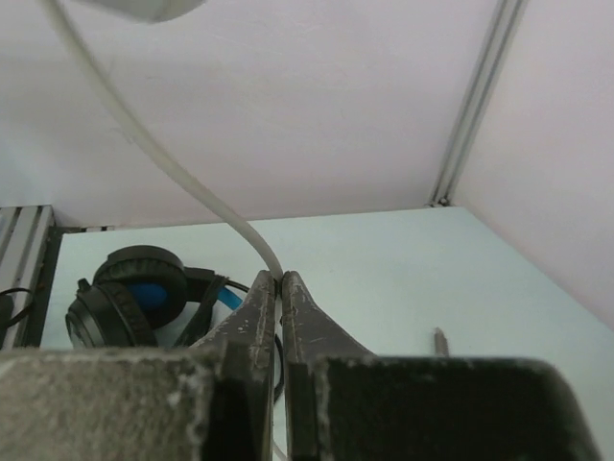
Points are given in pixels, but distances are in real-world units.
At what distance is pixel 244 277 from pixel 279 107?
11.20 inches

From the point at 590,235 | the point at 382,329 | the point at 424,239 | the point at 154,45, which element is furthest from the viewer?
the point at 424,239

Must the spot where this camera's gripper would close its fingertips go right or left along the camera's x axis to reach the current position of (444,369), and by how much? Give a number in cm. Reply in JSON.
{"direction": "right", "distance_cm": 2.2}

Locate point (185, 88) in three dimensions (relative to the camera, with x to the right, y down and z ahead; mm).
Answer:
(-179, -208, 596)

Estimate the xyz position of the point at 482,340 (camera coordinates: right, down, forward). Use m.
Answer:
(0.216, 0.136, 0.524)

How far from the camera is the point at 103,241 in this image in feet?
1.882

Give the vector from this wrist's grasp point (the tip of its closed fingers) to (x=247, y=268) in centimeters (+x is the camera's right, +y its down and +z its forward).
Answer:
(-7.4, 3.5, 42.2)

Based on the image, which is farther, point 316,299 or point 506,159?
point 506,159

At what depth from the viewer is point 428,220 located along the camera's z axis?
0.757 m

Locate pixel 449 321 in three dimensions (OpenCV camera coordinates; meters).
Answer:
(0.183, 0.117, 0.544)

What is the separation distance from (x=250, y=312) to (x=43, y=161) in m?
0.624

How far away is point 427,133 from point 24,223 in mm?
694

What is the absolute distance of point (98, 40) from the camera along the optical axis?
0.524m

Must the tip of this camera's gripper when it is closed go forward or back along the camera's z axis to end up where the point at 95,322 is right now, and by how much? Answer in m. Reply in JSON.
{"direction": "forward", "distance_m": 0.194}

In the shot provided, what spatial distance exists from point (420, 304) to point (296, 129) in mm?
343

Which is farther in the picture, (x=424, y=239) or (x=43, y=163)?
(x=424, y=239)

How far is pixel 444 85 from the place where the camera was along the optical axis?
2.433 feet

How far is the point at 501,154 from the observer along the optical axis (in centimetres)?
73.7

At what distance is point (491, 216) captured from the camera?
30.21 inches

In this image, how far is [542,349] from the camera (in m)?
0.528

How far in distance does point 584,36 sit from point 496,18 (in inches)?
5.87

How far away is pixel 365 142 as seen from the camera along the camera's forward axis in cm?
75.3

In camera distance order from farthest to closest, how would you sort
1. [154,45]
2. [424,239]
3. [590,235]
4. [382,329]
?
[424,239] > [590,235] > [154,45] > [382,329]

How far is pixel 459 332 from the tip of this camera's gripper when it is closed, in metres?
0.443

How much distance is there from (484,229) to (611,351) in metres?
0.275

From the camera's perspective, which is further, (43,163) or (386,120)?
(386,120)

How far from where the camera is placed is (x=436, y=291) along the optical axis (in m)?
0.593
